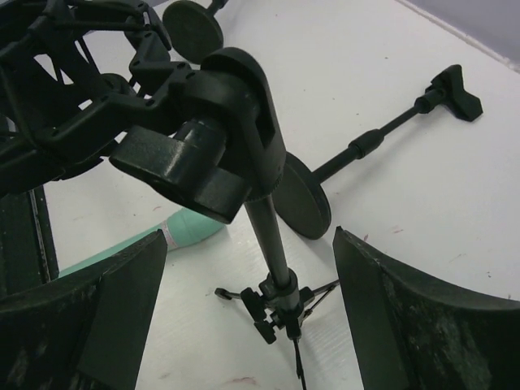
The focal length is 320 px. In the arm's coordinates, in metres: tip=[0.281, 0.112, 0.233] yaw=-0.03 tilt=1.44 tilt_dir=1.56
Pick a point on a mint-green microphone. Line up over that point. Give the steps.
Mint-green microphone: pixel (187, 227)
Spot straight below the gripper: (249, 238)
Error right in the image ≈ -0.101 m
Error up in the image ≈ 0.104 m
Image right, in the arm's axes = (cos(yaw), sin(yaw)) = (cos(-0.03), sin(-0.03)) = (1.000, -0.030)
Image up, in the arm's axes = (-sin(yaw), cos(yaw)) = (0.030, 1.000)
Move = error right × image right + error up × image up = -0.101 × (1.000, -0.030) + 0.104 × (0.030, 1.000) = (-0.098, 0.107) m
Target = tip + move = (0.281, 0.112) + (-0.098, 0.107) = (0.183, 0.219) m
Length of the move = √((-0.098)² + 0.107²) = 0.145 m
Lined up before the move (within 0.02 m)? 0.145 ≥ 0.02, so no
